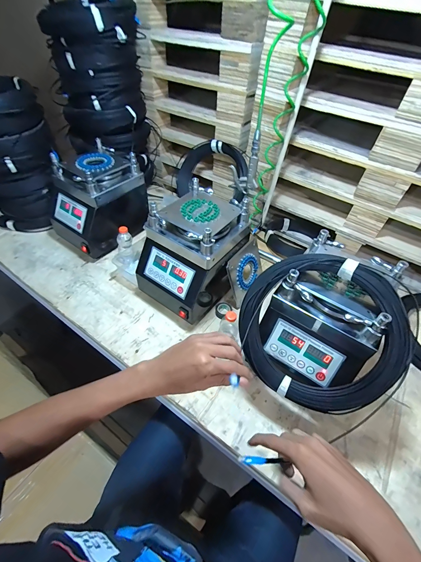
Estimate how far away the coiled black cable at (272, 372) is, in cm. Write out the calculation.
Edge pixels: (240, 333), (412, 333)
Actual size ≈ 34.3 cm
Size in pixels = 412 − 240 = 172 px
Focal length ≈ 260 px
Depth = focal length × actual size / size in pixels = 260 × 34.3 / 172 = 51.8 cm
